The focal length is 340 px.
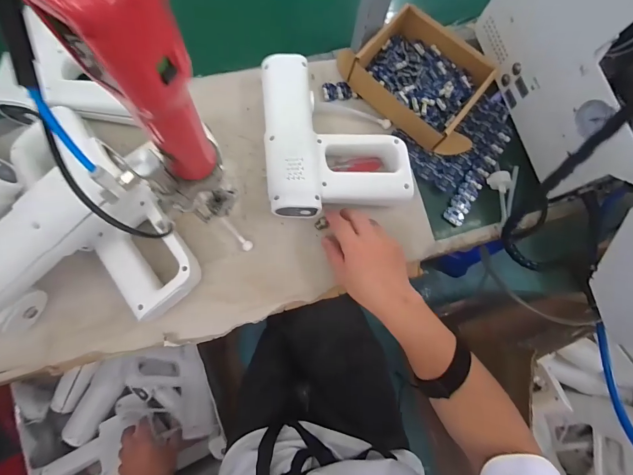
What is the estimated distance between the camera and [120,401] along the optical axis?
2.515 feet

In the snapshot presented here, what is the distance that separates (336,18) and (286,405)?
815mm

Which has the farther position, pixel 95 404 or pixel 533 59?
pixel 95 404

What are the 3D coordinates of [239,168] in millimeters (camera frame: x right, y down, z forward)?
(-108, -96, 476)

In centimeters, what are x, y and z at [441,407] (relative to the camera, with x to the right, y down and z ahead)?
(14.8, 20.2, 40.5)

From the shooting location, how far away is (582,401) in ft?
2.674

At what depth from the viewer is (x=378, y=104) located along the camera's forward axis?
491 millimetres

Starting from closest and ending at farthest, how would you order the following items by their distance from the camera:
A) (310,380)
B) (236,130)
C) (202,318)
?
(202,318), (236,130), (310,380)

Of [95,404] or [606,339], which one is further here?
[95,404]

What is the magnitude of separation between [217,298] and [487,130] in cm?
45.4

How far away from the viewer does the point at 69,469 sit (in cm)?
68.8

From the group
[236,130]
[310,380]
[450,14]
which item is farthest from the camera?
[450,14]

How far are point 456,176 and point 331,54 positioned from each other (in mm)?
270

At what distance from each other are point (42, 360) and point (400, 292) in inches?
17.46

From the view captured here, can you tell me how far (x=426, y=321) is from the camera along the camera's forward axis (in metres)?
0.388

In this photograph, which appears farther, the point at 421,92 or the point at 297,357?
the point at 297,357

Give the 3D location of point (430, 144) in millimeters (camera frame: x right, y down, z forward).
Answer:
(159, -131, 478)

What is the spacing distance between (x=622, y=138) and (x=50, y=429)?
1116mm

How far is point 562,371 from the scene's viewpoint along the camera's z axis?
2.747 ft

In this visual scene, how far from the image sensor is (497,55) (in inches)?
19.73

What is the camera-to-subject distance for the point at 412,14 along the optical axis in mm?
489

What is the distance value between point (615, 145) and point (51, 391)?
109.4cm

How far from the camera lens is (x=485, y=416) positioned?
1.257 ft
